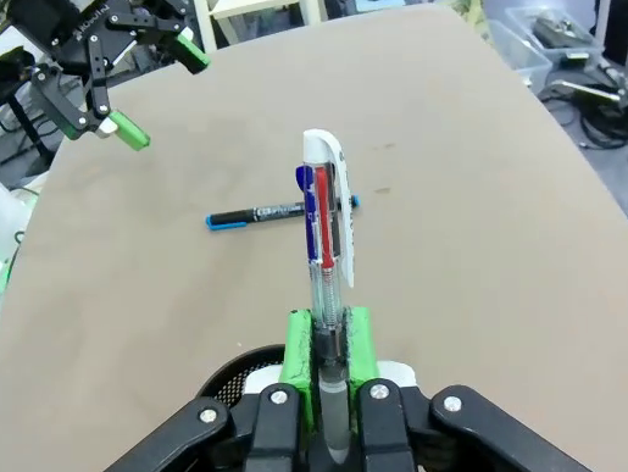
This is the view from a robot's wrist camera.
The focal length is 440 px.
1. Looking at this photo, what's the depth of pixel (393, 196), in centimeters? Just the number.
35.7
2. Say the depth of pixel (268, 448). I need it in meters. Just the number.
0.082
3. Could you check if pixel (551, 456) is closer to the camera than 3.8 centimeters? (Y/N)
N
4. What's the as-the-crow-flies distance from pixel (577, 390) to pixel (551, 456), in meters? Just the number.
0.203
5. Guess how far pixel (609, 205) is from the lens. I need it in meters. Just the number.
0.303
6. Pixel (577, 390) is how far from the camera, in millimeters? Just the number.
227
